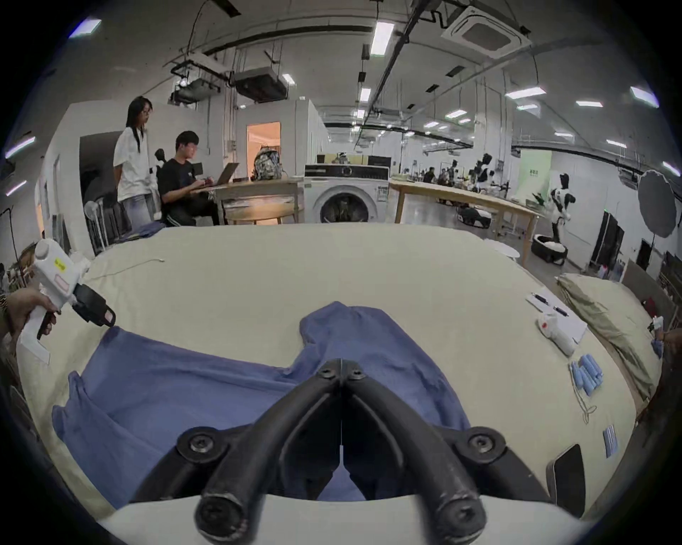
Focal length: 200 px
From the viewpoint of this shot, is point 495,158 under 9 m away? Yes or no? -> yes
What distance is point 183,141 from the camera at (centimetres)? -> It's about 113.1 cm away.
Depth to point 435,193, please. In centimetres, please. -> Roughly 131.1 cm.
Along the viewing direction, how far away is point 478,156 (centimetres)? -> It's about 459.0 cm away.
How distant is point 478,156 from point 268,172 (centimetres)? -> Roughly 640.3 cm.
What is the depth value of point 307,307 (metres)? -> Approximately 0.384 m.
